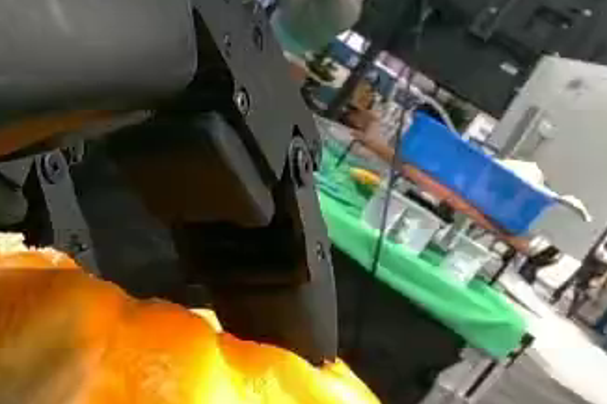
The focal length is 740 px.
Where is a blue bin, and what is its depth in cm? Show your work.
Position in the image: (458, 166)
Edge pixels: (406, 133), (535, 218)
Size in the image = sqrt((535 - 406)^2 + (218 - 133)^2) = 154 px
Actual size: about 22.7 cm
Depth = focal length * actual size / size in the image = 740 * 22.7 / 154 = 109.1 cm
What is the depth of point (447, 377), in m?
1.075
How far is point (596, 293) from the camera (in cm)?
586.9
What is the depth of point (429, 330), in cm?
104.3
